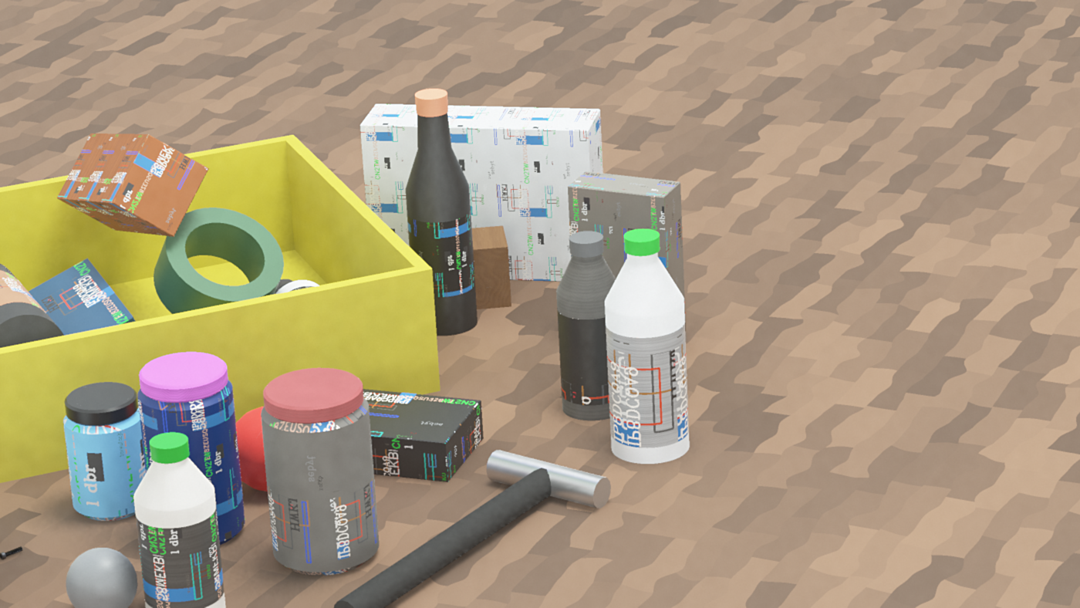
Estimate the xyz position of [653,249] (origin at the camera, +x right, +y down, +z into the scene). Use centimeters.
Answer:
(9.6, -4.6, 287.6)

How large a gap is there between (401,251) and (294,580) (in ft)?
1.41

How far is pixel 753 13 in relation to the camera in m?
4.06

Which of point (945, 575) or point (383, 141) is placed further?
point (383, 141)

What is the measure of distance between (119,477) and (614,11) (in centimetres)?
140.2

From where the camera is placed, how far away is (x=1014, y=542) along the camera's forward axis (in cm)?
275.8

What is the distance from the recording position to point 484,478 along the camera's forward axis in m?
2.92

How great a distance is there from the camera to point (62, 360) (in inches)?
115.76

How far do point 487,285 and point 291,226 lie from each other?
260 millimetres

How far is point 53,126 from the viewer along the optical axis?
3.81 meters

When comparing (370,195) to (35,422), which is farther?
(370,195)

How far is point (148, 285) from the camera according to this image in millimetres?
3354

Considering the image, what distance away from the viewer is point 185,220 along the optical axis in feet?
10.35

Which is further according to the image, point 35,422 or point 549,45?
point 549,45

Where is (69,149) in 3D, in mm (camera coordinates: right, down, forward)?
(-518, -170, 3738)

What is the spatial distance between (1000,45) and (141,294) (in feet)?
3.68

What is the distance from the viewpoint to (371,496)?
2.77m
